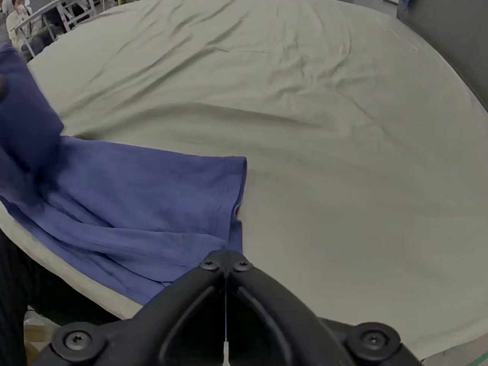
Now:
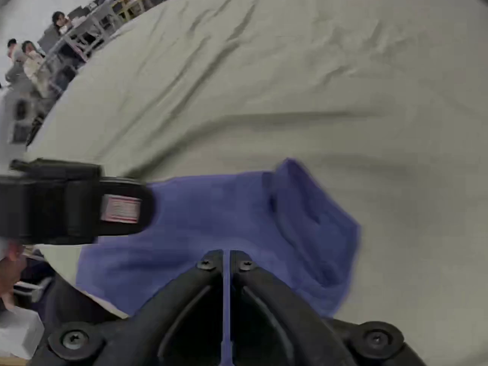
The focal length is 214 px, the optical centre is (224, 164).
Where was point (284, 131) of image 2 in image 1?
[234, 125]
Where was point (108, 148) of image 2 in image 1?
[71, 110]
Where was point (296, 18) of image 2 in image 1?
[273, 41]
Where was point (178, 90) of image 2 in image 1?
[151, 75]
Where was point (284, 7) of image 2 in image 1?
[266, 30]
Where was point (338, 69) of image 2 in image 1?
[294, 88]
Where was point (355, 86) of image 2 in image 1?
[305, 103]
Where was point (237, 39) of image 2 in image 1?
[216, 45]
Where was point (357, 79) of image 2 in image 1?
[308, 99]
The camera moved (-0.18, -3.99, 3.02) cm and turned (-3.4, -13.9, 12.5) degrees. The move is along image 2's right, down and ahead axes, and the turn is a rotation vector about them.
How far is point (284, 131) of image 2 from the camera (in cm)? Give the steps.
Same point in image 1: (234, 125)
Lens distortion: small
With the camera's turn undone = (234, 125) rotated by (3.4, 13.9, -12.5) degrees = (277, 103)
Disparity in y = 103 - 131 = -28 px
Pixels from centre = 103 - 164 = -61 px
Depth = (focal length * move down - pixels from centre * move ahead) / disparity = (214 * (-3.99) - (-61) * 3.02) / (-28) = (-853.86 - (-184.22)) / (-28) = -669.64 / (-28) = 23.9 cm
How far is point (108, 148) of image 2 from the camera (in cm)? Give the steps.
Same point in image 1: (71, 110)
Lens distortion: too large to triangulate
Depth: about 38.9 cm
